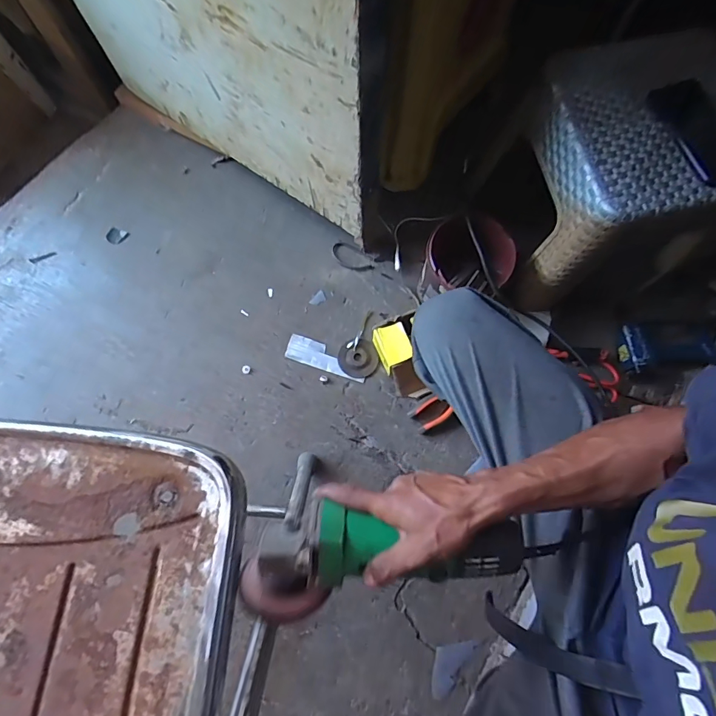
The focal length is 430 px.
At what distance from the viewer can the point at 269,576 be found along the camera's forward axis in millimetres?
418

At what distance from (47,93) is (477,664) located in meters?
1.455

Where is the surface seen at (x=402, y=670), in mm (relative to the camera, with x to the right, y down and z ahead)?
(68, 480, 657)

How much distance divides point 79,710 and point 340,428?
50.3 centimetres

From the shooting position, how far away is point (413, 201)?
2.929ft

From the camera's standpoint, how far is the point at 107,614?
1.014ft

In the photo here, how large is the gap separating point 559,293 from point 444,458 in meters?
0.345

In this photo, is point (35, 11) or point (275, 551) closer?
point (275, 551)

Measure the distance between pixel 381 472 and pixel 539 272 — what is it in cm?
42.7

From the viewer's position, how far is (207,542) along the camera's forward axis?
0.324 meters

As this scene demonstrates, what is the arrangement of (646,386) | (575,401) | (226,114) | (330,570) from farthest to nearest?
(646,386) → (226,114) → (575,401) → (330,570)

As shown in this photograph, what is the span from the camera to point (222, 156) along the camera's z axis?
0.860 metres

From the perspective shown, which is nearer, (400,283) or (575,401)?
(575,401)

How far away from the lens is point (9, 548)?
32.1cm

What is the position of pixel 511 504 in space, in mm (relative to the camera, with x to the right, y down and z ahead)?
(134, 127, 372)

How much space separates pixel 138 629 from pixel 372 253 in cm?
69.8

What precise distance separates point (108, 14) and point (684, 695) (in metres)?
1.049

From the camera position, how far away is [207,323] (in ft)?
2.602

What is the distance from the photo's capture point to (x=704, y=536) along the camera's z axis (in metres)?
0.272

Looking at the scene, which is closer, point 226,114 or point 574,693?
point 574,693

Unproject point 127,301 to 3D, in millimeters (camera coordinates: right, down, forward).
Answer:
(-431, -105, 801)

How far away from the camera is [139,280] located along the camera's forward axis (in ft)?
2.658

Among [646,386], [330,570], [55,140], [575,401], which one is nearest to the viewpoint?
[330,570]
